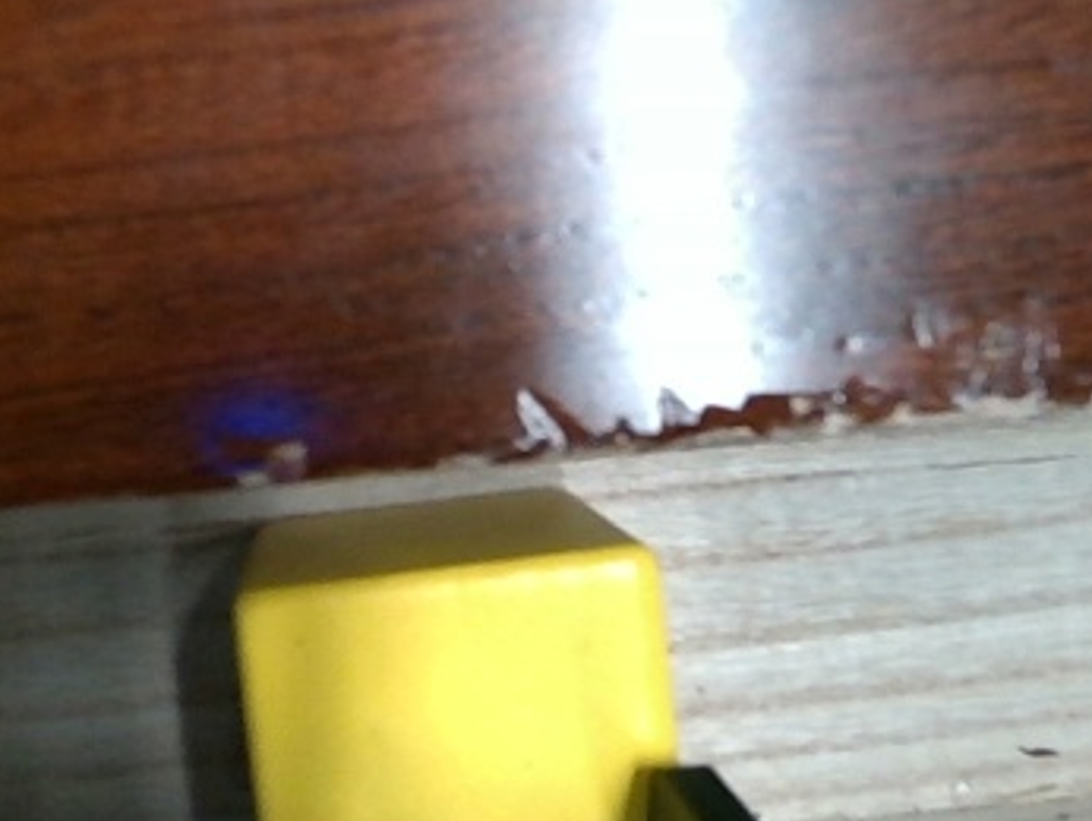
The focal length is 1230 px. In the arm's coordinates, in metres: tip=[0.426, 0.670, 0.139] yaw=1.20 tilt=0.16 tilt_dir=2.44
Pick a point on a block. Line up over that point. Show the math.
Block: at (462, 734)
Where the gripper would land: (309, 774)
Offset right in the image ~ 0.018 m
Offset up in the image ~ 0.010 m
Image right, in the arm's axes = (cos(yaw), sin(yaw)) = (cos(1.20), sin(1.20)) = (0.362, 0.932)
Image up, in the arm's axes = (-sin(yaw), cos(yaw)) = (-0.932, 0.362)
Move = offset right * image right + offset up * image up = 0.018 * (0.362, 0.932) + 0.010 * (-0.932, 0.362) = (-0.003, 0.020) m
Goal = tip + move = (0.426, 0.670) + (-0.003, 0.020) = (0.423, 0.690) m
Length of the move = sqrt((-0.003)**2 + 0.020**2) = 0.02022 m
Already lined up (within 0.02 m)? 0.02022 >= 0.02, so no
